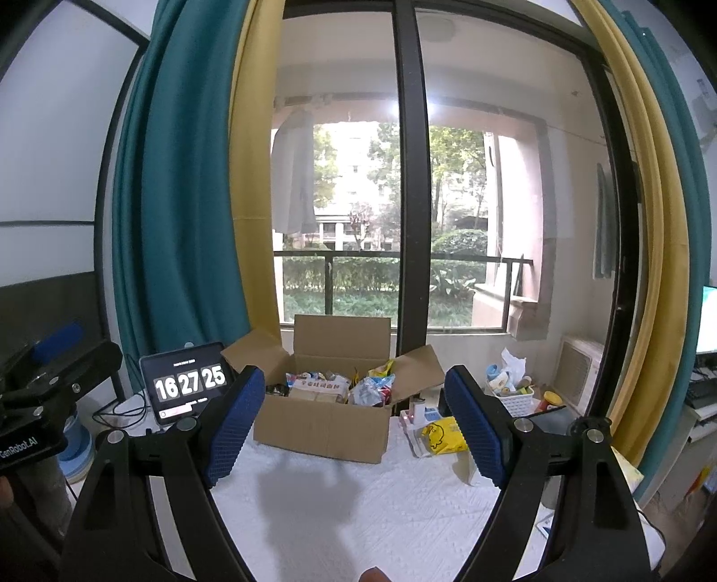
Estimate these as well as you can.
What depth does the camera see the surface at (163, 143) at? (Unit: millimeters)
480 millimetres from the camera.
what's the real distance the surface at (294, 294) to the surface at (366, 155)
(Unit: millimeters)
About 465 millimetres, straight-line.
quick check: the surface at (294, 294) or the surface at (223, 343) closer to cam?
Closer: the surface at (223, 343)
